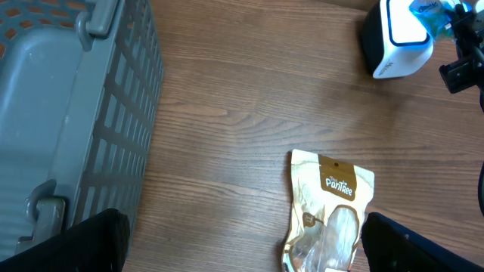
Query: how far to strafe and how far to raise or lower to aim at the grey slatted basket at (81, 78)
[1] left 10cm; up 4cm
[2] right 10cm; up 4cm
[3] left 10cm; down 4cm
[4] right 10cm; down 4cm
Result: [1] left 10cm; up 4cm
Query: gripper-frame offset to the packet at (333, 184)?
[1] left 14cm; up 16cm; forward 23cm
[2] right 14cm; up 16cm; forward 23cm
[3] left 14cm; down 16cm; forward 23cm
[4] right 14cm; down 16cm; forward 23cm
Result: [4] right 14cm; down 16cm; forward 23cm
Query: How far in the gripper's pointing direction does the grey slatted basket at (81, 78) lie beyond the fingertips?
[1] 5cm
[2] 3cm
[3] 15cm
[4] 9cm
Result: [4] 9cm
